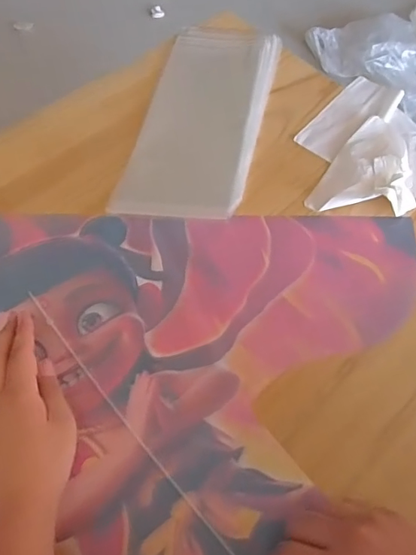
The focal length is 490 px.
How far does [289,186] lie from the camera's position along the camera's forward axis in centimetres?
56.8

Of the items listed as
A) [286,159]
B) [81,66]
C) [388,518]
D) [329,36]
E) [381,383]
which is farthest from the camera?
[81,66]

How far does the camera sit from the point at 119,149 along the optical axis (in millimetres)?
650

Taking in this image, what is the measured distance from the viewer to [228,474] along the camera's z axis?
1.499 feet

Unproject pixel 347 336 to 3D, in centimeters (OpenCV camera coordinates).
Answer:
(14.1, 5.8, 48.9)

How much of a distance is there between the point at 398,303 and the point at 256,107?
12.43 inches

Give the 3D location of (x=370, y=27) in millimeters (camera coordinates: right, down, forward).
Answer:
(464, -720, 1254)

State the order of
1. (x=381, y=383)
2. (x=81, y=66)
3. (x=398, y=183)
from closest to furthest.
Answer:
(x=381, y=383) < (x=398, y=183) < (x=81, y=66)

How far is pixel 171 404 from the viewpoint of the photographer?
487 mm

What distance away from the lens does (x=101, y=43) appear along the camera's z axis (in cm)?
148.6

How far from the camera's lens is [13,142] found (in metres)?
0.649

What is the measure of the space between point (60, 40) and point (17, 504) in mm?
1448

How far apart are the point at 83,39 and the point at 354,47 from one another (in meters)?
0.840

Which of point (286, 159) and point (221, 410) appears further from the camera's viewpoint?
point (286, 159)

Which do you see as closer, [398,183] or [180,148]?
[398,183]

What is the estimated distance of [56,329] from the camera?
0.538m

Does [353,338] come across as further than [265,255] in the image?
No

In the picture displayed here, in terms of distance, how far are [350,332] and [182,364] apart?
169 mm

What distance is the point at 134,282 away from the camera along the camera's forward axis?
551 mm

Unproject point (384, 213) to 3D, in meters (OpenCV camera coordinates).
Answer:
(0.202, -0.072, 0.529)

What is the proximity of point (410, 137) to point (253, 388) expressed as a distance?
1.202ft

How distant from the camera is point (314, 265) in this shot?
20.74 inches

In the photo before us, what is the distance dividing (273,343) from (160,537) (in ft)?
0.594
